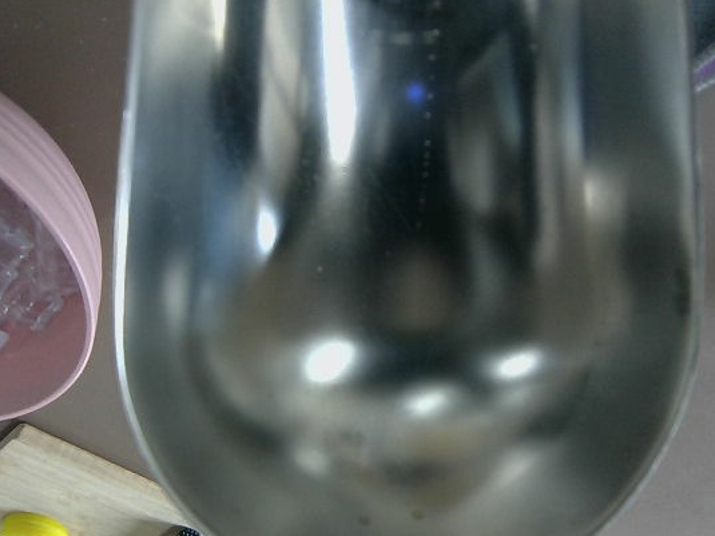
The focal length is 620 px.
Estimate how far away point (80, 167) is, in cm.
33.7
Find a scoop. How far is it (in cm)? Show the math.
Position in the image: (408, 273)
Endpoints: (115, 295), (698, 295)
Apparent span = 698 - 115 = 583 px
Real span ~ 12.0 cm
Depth = focal length * real span / apparent span = 620 * 12.0 / 583 = 12.8 cm
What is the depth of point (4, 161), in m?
0.239
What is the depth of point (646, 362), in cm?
11.7
